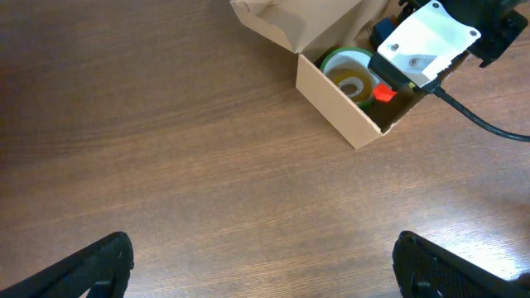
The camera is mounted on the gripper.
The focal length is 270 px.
What move in the plane normal to the approach direction makes the tool tip face the lid near <290, 21> head-on? Use a full sentence.
=> To aim the arm at the lid near <290, 21>, jog it 3.1 cm right and 6.9 cm up.
How far should I advance the hand so its fingertips are level with the lid near <290, 21>? Use a full sentence.
=> Counting only the direction the gripper points, the lid near <290, 21> is ahead of the jaw tips by 30.6 cm.
What would it take, sideways and vertically, for the arm to point at the box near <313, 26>? Use a full sentence.
=> Before approaching the box, the arm must first move 5.8 cm right and 6.4 cm up.
What's the distance from my viewpoint to the box? Use a full sentence.
=> Along the camera's viewing axis, the box is 32.9 cm out.
